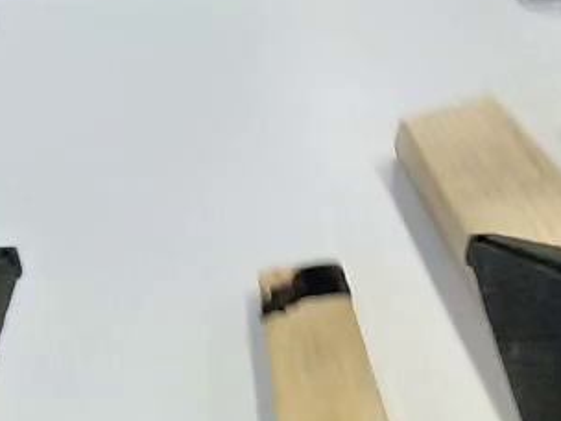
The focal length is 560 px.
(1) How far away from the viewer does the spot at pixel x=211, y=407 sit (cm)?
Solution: 16.1 cm.
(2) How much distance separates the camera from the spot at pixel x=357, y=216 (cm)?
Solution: 22.2 cm.
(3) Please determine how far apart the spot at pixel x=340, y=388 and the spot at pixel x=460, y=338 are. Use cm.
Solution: 4.9 cm.
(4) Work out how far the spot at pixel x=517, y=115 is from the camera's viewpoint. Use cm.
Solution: 26.9 cm.
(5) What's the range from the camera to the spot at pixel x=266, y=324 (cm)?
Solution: 16.9 cm.
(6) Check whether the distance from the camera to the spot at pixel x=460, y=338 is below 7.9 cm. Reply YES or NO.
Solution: NO.
